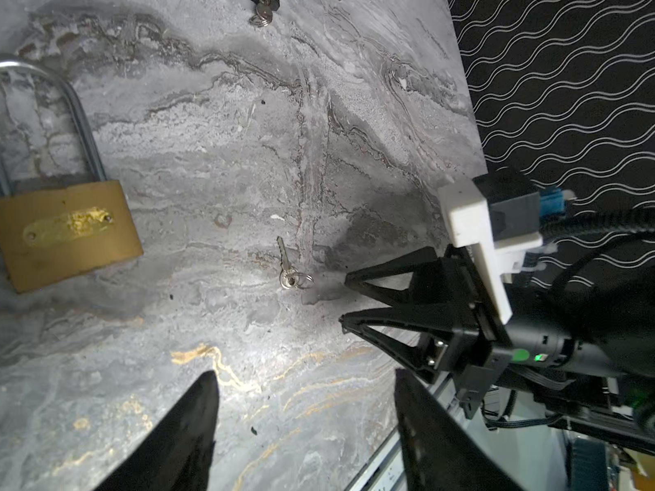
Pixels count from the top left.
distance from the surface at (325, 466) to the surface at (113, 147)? About 29.1 cm.
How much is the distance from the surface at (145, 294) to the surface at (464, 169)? About 57.2 cm.
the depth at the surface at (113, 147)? About 16.6 cm.
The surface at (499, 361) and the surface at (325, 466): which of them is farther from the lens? The surface at (325, 466).
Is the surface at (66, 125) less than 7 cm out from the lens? No.
